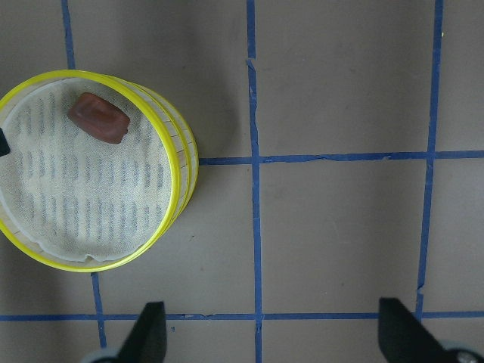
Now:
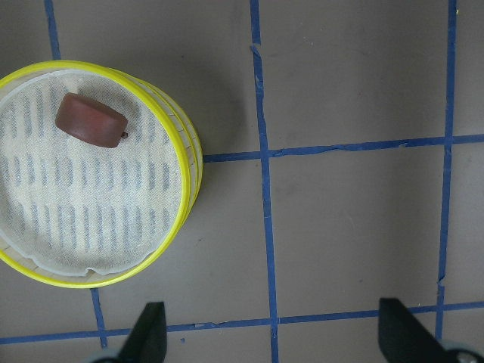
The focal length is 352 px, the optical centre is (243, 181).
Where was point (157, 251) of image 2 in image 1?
[147, 243]
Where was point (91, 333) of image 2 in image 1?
[90, 316]
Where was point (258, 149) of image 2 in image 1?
[249, 155]
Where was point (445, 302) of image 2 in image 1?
[423, 310]
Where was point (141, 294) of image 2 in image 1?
[137, 283]
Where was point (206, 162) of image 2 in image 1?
[201, 164]
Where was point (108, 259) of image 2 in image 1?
[105, 247]
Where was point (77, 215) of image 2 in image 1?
[80, 207]
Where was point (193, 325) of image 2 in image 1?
[183, 315]
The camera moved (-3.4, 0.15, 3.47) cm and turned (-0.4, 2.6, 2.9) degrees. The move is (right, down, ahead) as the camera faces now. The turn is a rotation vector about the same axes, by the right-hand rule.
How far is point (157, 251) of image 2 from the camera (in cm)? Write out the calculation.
Same point in image 1: (147, 243)
Lens distortion: small
With the camera's turn undone = (147, 243) rotated by (0.4, -2.6, -2.9) degrees = (133, 247)
Parallax in x = 133 - 157 = -24 px
Pixels from centre = 133 - 243 = -110 px
Depth = (focal length * move right - pixels from centre * move ahead) / parallax = (352 * (-3.4) - (-110) * 3.47) / (-24) = (-1196.8 - (-381.7)) / (-24) = -815.1 / (-24) = 34.0 cm
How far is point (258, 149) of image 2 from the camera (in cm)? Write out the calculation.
Same point in image 1: (249, 155)
Lens distortion: small
With the camera's turn undone = (249, 155) rotated by (0.4, -2.6, -2.9) degrees = (232, 153)
Parallax in x = 232 - 258 = -26 px
Pixels from centre = 232 - 243 = -11 px
Depth = (focal length * move right - pixels from centre * move ahead) / parallax = (352 * (-3.4) - (-11) * 3.47) / (-26) = (-1196.8 - (-38.17)) / (-26) = -1158.63 / (-26) = 44.6 cm
